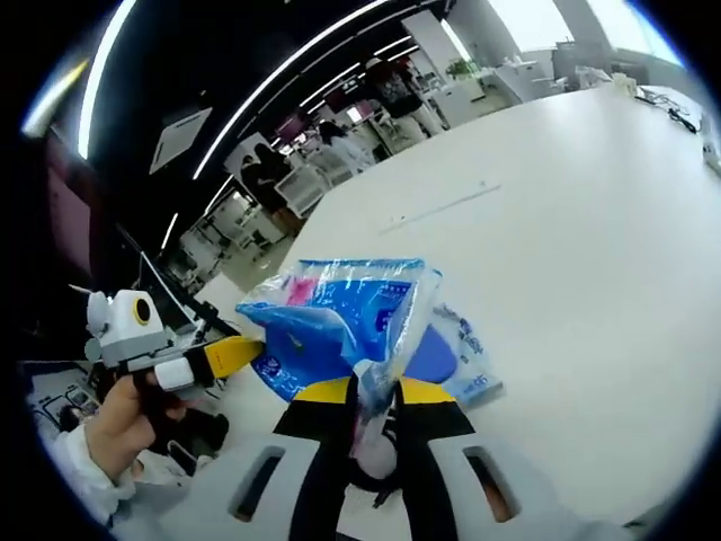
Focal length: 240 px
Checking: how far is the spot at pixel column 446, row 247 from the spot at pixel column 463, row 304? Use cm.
12.8
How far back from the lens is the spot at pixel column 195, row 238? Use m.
4.531
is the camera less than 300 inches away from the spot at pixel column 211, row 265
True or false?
true
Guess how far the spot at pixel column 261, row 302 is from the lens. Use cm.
18.3
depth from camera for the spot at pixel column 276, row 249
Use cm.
393.5
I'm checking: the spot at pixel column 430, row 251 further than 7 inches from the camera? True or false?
true
